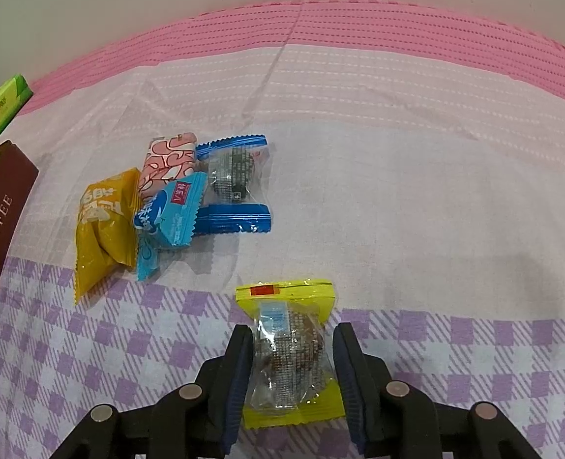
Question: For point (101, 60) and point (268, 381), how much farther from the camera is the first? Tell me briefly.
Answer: Something like 252 mm.

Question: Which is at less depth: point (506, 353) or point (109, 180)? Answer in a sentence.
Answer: Pretty sure it's point (506, 353).

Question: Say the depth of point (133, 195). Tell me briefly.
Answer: Roughly 158 mm.

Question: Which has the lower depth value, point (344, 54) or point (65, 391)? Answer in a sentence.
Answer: Point (65, 391) is closer.

